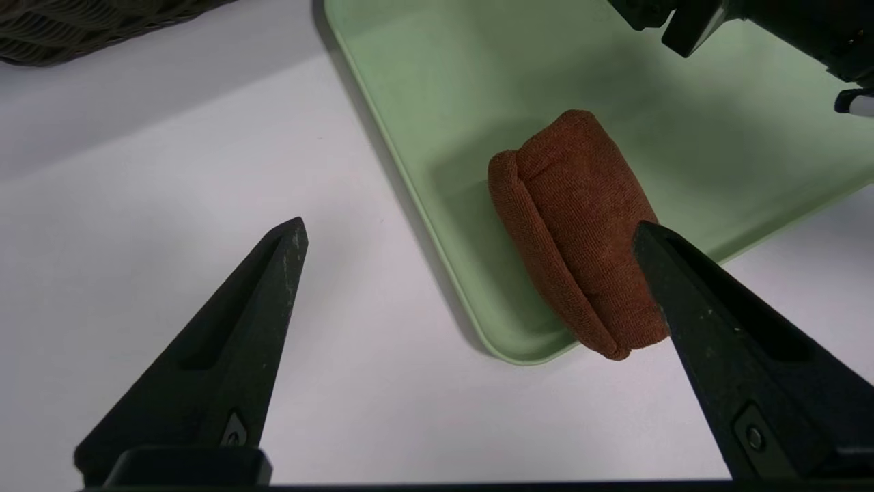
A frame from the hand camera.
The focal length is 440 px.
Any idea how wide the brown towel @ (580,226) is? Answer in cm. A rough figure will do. 7 cm.
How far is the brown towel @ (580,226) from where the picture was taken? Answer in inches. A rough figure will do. 9 in.
